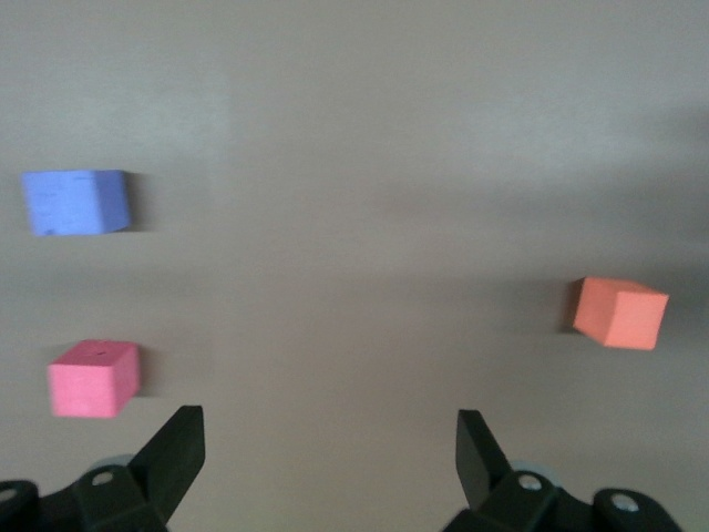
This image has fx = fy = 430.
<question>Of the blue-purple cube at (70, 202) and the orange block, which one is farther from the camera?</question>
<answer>the orange block</answer>
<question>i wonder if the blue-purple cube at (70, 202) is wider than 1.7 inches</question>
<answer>yes</answer>
